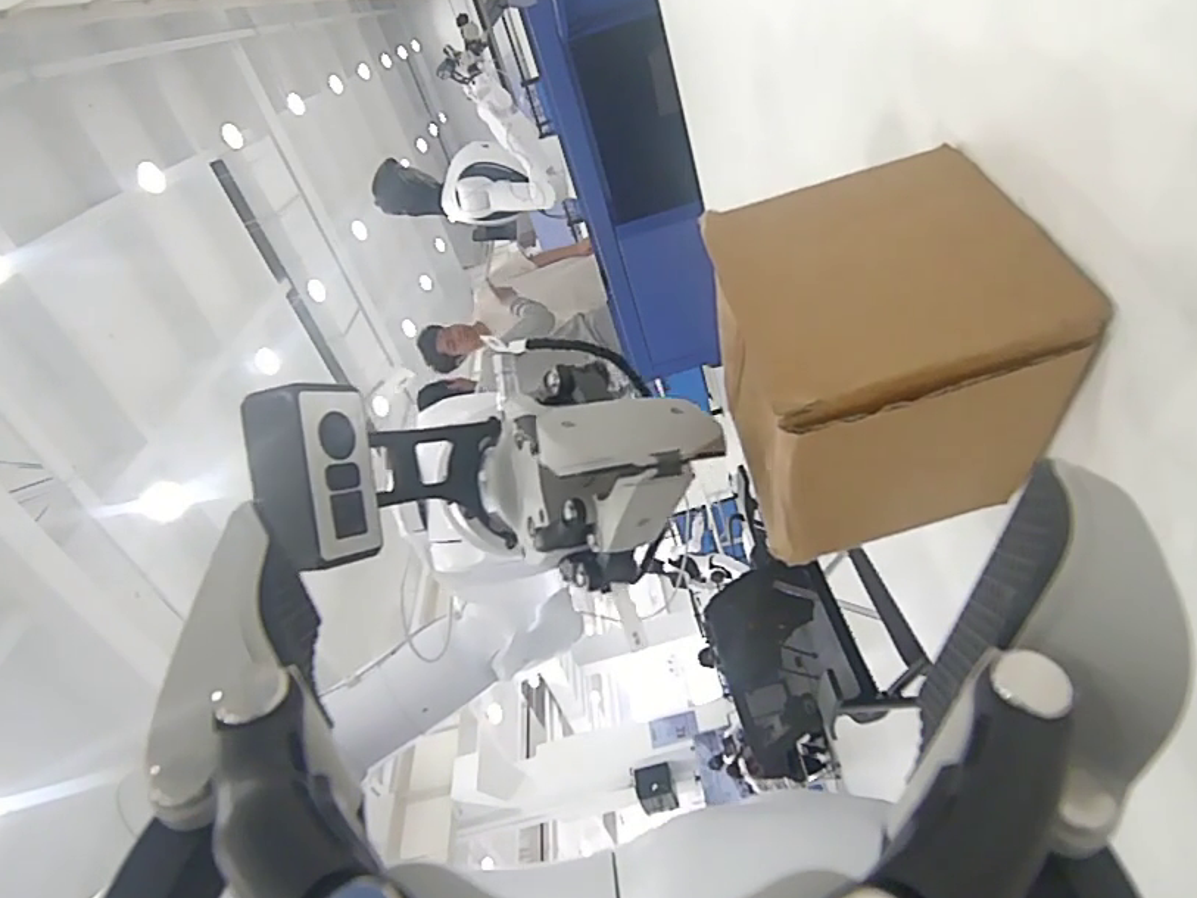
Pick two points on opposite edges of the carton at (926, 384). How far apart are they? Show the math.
True span ≈ 10.4 cm
Opposite edges: (864, 171), (965, 513)
Apparent span = sqrt((965 - 864)^2 + (513 - 171)^2) = 357 px
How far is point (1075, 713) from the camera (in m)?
0.078
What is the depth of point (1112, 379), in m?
0.170
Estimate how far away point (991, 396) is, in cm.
17.1
